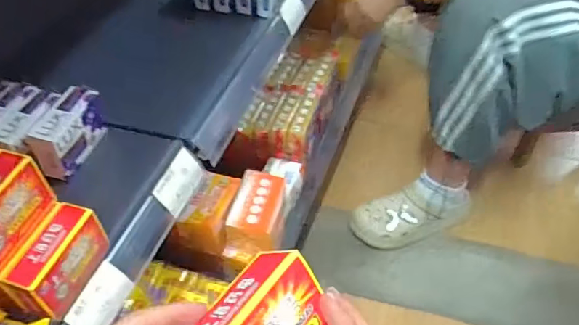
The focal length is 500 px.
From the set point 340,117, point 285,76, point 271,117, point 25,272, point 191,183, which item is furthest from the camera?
point 340,117

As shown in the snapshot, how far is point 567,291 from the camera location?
94.6cm

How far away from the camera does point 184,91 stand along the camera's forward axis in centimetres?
85.3

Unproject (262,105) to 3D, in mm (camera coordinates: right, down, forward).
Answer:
(-52, -109, 971)

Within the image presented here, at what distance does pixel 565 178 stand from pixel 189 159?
916 millimetres

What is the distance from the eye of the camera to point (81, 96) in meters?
0.58

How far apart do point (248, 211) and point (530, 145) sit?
2.376 ft

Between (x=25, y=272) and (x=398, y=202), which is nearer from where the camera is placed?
(x=25, y=272)

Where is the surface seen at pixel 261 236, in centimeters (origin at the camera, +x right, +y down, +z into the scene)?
(-4.2, 11.3, 75.8)

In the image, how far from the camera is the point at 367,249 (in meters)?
1.02

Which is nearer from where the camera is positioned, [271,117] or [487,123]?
[487,123]

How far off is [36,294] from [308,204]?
2.119ft

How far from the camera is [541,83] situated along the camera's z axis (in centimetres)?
79.6

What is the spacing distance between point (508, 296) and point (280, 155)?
1.639 ft

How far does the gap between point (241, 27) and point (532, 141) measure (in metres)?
0.73

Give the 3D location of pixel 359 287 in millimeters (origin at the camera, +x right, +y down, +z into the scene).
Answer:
(135, 243, 969)

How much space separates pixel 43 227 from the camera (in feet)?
1.50

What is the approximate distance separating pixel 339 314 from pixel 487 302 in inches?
30.45

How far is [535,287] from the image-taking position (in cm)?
95.2

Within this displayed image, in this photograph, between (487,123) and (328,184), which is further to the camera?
(328,184)

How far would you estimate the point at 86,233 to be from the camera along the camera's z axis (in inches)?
18.44

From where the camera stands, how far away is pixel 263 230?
29.83 inches

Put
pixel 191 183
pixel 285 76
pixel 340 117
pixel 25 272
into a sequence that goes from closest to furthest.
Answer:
pixel 25 272 → pixel 191 183 → pixel 285 76 → pixel 340 117
